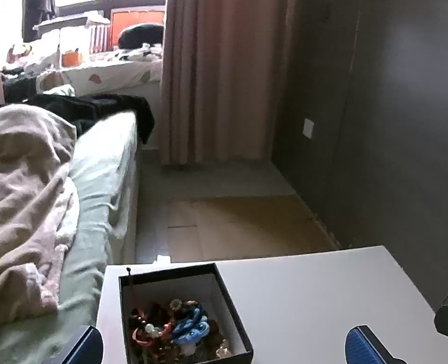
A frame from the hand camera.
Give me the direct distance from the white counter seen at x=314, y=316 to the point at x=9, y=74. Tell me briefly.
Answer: Close to 2.3 m.
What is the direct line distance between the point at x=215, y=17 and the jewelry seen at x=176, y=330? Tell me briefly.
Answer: Roughly 1.5 m.
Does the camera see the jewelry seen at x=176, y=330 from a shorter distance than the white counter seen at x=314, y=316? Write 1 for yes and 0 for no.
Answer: 1
